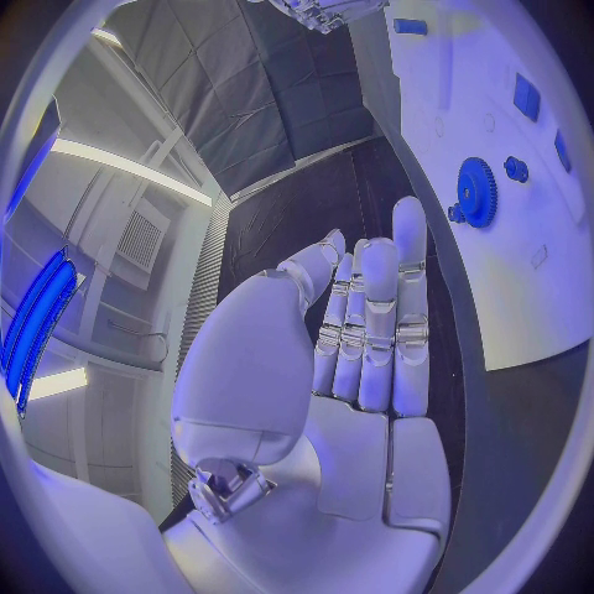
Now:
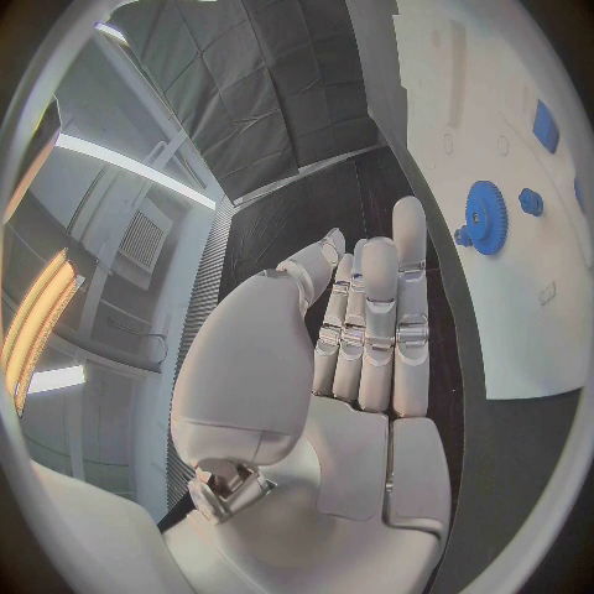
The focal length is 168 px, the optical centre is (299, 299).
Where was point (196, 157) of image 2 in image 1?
[191, 155]
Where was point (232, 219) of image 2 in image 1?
[229, 215]
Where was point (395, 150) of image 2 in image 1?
[390, 138]
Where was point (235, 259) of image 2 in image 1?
[234, 254]
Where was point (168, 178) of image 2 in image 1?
[165, 177]
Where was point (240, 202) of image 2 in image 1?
[237, 197]
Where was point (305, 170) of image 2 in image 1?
[301, 162]
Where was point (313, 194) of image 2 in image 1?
[310, 186]
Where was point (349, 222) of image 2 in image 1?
[346, 212]
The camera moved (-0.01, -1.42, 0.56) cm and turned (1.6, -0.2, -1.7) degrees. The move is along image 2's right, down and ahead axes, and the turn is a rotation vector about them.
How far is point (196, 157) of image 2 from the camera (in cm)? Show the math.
Same point in image 1: (191, 155)
Lens distortion: too large to triangulate
Depth ≈ 202.9 cm
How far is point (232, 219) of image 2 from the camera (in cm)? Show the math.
Same point in image 1: (229, 215)
Lens distortion: too large to triangulate
Depth ≈ 152.3 cm
